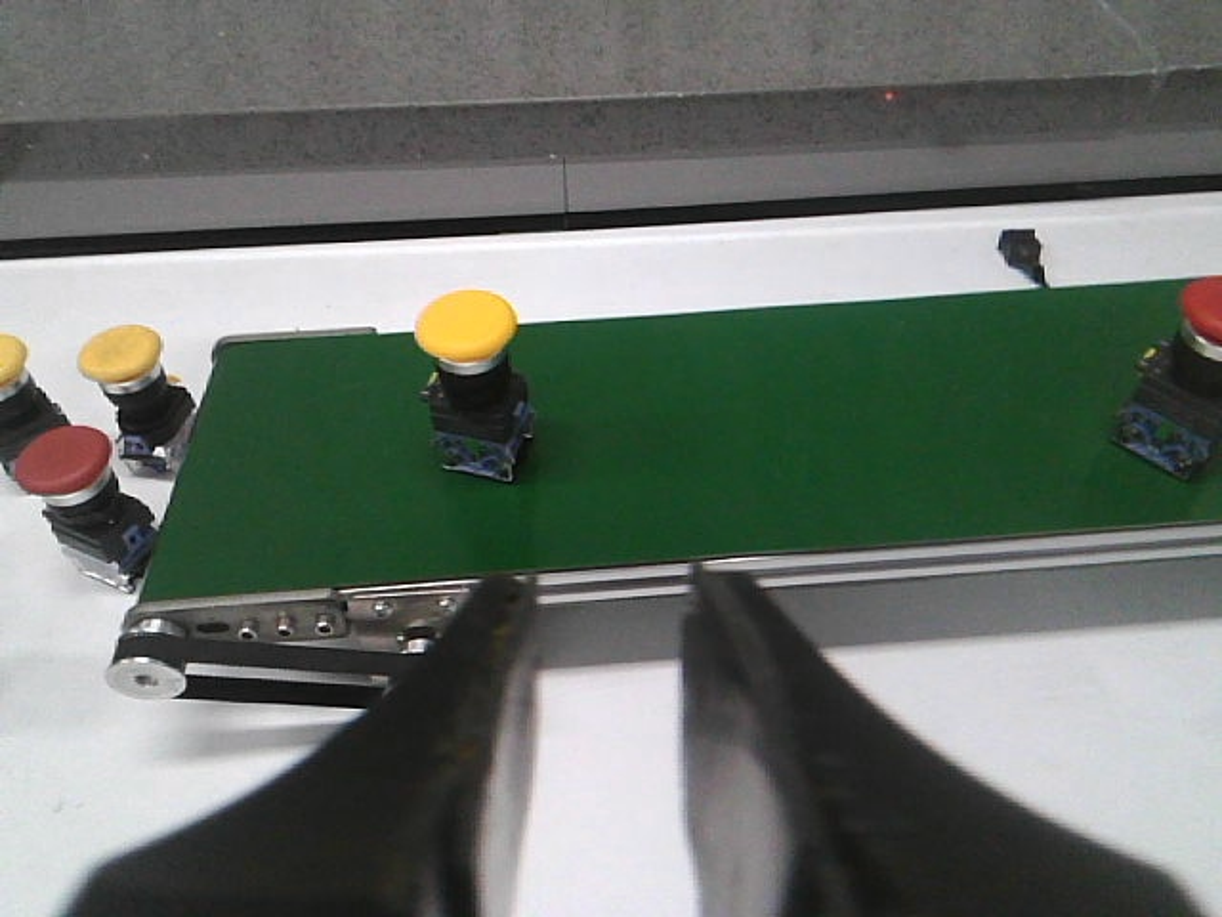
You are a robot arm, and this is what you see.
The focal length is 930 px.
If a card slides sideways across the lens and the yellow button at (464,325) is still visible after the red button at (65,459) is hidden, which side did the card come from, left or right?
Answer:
left
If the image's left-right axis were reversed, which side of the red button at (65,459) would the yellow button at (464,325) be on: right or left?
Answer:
left
